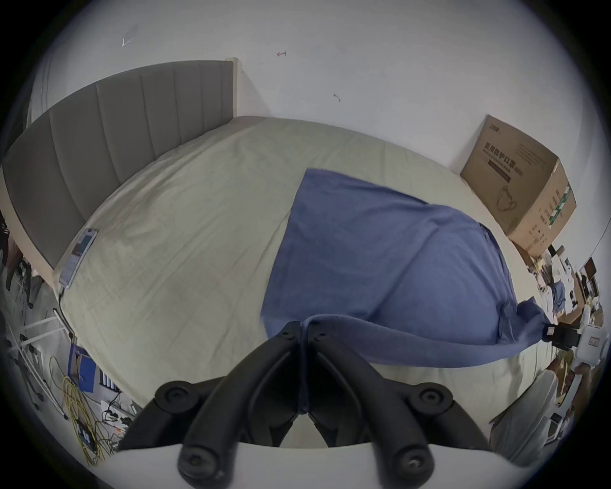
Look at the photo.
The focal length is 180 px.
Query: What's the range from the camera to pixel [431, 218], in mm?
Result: 357
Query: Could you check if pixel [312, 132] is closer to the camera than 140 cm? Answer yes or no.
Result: Yes.
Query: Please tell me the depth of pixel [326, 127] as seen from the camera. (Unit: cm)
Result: 79.8
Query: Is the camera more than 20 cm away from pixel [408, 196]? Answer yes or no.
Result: Yes.
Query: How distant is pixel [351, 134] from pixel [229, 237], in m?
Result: 0.811
